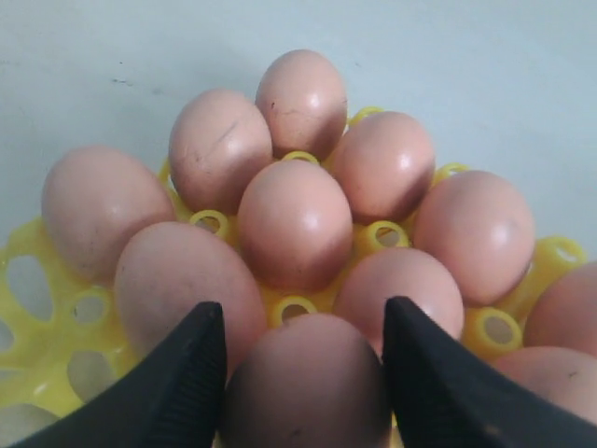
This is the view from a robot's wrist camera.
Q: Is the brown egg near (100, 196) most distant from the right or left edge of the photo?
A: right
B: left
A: A
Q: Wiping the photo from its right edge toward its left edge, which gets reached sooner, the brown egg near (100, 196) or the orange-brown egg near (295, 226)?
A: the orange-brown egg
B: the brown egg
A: A
